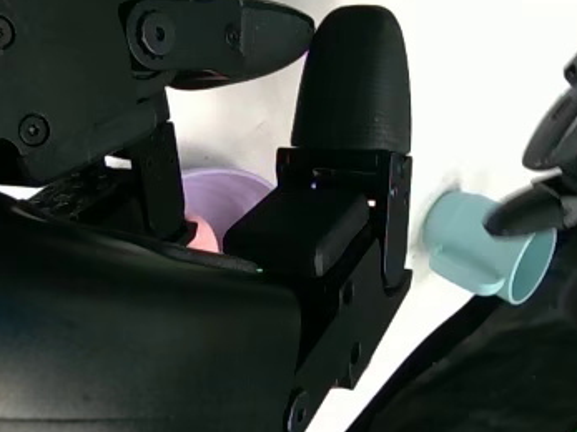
farther of the spot at column 356, row 93 and the spot at column 557, row 203 ... the spot at column 557, row 203
farther of the spot at column 379, row 140 and the spot at column 501, row 258 ... the spot at column 501, row 258
farther of the spot at column 281, row 256 and the spot at column 25, row 351 ... the spot at column 281, row 256
the spot at column 338, row 98 camera depth ... 13 centimetres
est. distance the spot at column 25, row 351 to the spot at column 379, row 140 ... 8 centimetres
